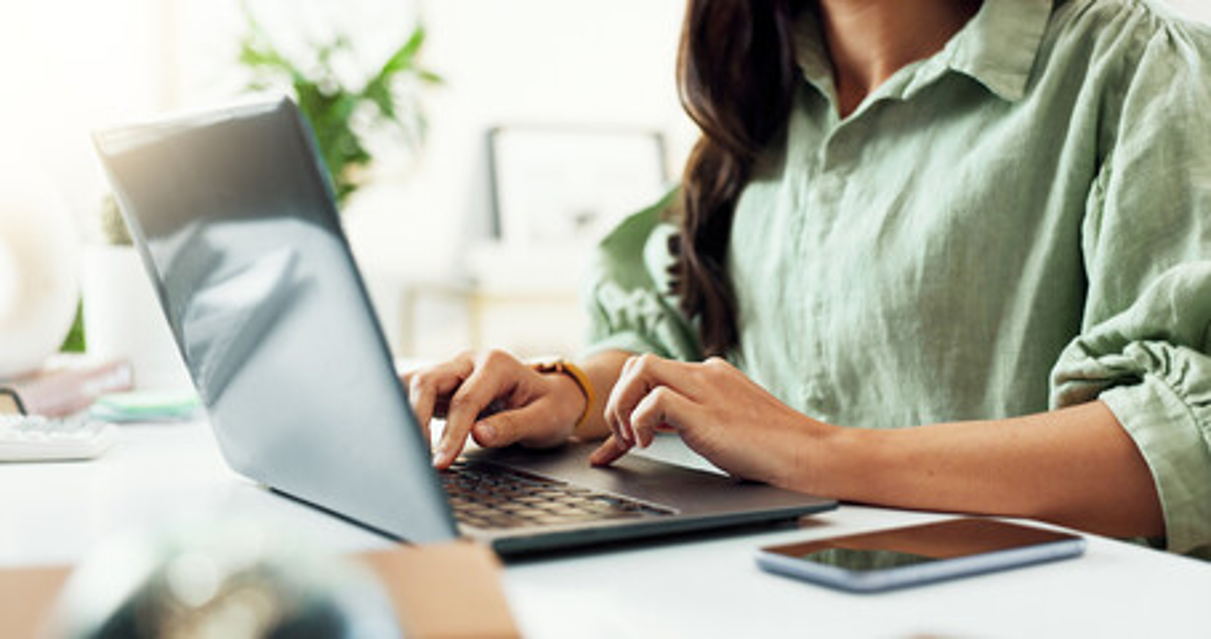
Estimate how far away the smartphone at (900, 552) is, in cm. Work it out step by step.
Edge pixels: (782, 577), (1077, 535)
Real span across the view ~ 13.0 cm
Span in pixels = sqrt((1077 - 782)**2 + (577 - 535)**2) = 298 px
Focal length ~ 1180 px
Depth = focal length * real span / span in pixels = 1180 * 13.0 / 298 = 51.5 cm
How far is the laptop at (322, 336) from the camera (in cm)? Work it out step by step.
Edge pixels: (94, 141), (832, 503)
Real span across the view ~ 40.4 cm
Span in pixels = sqrt((832 - 94)**2 + (503 - 141)**2) = 822 px
Depth = focal length * real span / span in pixels = 1180 * 40.4 / 822 = 58.0 cm
